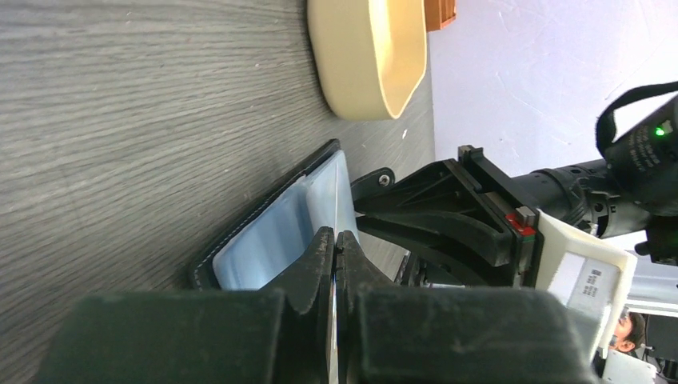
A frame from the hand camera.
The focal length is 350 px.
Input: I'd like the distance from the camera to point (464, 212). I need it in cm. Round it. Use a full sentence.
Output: Point (464, 212) has a depth from the camera of 22 cm.
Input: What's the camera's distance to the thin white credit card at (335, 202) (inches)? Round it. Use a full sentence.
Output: The thin white credit card at (335, 202) sits 8 in from the camera.
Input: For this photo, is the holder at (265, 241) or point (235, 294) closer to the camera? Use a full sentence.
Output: Comparing how far the holder at (265, 241) and point (235, 294) are from the camera, the nearer is point (235, 294).
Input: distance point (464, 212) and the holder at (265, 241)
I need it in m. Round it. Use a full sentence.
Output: The distance separating point (464, 212) and the holder at (265, 241) is roughly 0.13 m.
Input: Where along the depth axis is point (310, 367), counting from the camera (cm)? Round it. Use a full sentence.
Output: In camera coordinates, point (310, 367) has a depth of 6 cm.
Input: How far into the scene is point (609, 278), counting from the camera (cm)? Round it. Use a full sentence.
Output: Point (609, 278) is at a depth of 15 cm.
